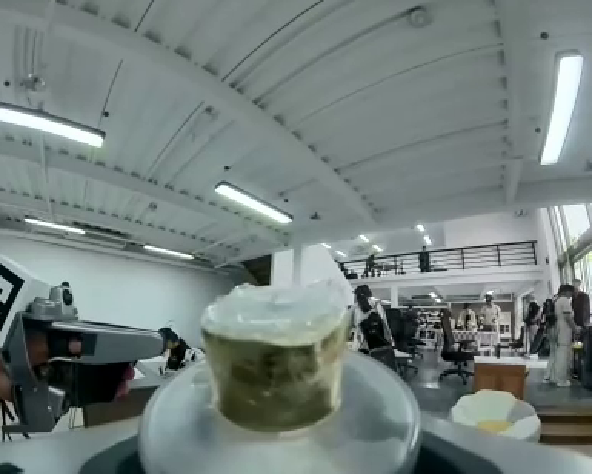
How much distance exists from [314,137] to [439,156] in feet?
4.464

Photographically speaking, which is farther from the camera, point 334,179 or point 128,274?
point 128,274

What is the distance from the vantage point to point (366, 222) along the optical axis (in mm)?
3840

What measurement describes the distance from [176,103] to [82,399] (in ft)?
7.734

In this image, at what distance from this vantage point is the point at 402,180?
112.27 inches

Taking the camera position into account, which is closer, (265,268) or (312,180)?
(312,180)

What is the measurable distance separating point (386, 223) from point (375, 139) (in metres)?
1.674

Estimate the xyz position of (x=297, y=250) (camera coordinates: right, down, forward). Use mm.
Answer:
(32, 253, 4600)

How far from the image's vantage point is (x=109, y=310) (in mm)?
4298

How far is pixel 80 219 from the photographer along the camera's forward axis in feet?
11.412

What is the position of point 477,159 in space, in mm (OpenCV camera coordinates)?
(2005, -959, 2273)

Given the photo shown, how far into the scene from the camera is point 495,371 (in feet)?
5.977

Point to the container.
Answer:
[279, 427]

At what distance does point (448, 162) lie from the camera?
2432mm

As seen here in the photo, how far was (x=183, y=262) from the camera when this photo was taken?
564.5 cm

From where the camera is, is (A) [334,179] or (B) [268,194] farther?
(B) [268,194]

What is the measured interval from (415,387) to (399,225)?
7.932ft

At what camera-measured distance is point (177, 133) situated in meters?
2.207
